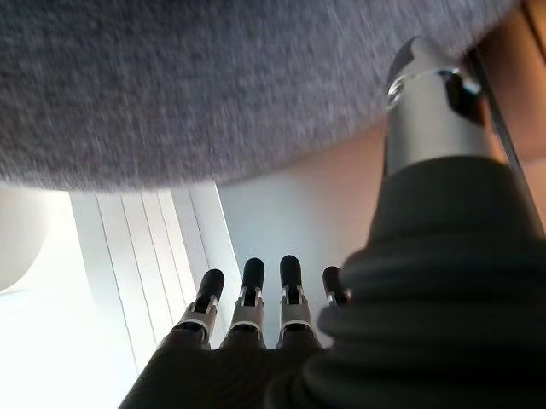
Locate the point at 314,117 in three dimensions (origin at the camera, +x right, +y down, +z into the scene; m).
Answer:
(0.057, -0.128, 0.363)

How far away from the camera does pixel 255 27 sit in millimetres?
335

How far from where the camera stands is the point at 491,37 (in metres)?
0.700

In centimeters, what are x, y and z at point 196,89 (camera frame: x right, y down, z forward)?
(-9.5, -15.2, 33.2)

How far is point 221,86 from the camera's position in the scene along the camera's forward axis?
340mm

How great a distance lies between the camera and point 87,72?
0.276m

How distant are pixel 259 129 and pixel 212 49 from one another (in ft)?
0.366

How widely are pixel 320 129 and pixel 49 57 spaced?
0.306 meters

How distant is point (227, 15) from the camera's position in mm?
329

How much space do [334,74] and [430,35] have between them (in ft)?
0.346

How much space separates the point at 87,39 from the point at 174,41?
0.089m

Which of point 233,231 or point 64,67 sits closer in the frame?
point 64,67

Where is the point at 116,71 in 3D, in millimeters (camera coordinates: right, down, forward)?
(-172, -153, 291)

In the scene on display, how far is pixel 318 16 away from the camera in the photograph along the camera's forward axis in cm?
32.7

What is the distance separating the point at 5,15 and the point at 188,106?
173mm

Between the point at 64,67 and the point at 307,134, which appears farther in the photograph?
the point at 307,134

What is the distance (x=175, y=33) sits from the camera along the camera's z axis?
0.314m

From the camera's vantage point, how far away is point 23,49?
0.783ft

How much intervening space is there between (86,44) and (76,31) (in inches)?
0.53

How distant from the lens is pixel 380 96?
332mm
